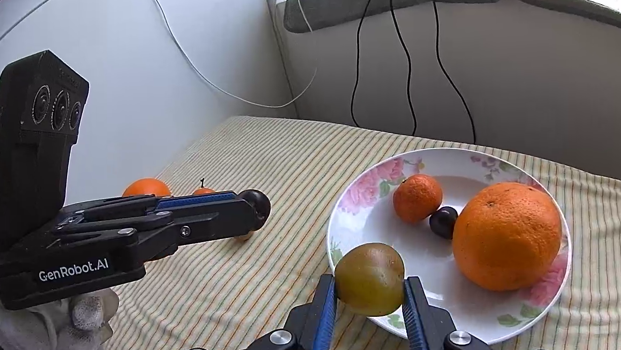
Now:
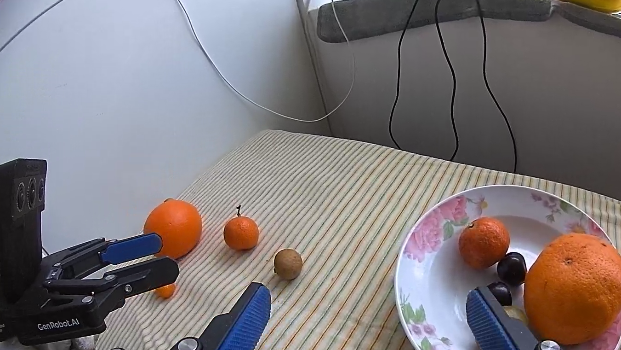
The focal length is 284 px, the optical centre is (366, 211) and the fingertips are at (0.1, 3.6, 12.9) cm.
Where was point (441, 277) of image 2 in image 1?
[376, 230]
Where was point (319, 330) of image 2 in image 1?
[264, 283]
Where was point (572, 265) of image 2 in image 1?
[494, 206]
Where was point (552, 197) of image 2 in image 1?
[491, 158]
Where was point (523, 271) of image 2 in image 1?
[453, 222]
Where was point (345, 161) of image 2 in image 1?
[302, 138]
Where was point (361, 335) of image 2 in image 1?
[302, 286]
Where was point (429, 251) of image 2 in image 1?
[364, 206]
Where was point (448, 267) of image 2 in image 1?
[384, 221]
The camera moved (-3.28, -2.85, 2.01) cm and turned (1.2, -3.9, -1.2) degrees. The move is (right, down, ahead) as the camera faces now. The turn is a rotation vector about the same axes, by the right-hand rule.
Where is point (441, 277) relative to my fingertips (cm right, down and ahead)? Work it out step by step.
In image 1: (376, 230)
Lens distortion: too large to triangulate
Depth ≈ 19.8 cm
Right of the camera ≈ 5.5 cm
Down from the camera ≈ 4.8 cm
From the fingertips = (right, down, depth) - fingertips = (5.5, 4.8, 19.8) - (0.1, 3.6, 12.9) = (5.4, 1.2, 6.9) cm
Between the fingers? no
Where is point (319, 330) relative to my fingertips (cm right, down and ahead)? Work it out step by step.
In image 1: (264, 283)
Lens distortion: too large to triangulate
Depth ≈ 19.6 cm
Right of the camera ≈ -3.5 cm
Down from the camera ≈ 8.9 cm
From the fingertips = (right, down, depth) - fingertips = (-3.5, 8.9, 19.6) - (0.1, 3.6, 12.9) = (-3.6, 5.3, 6.7) cm
Between the fingers? no
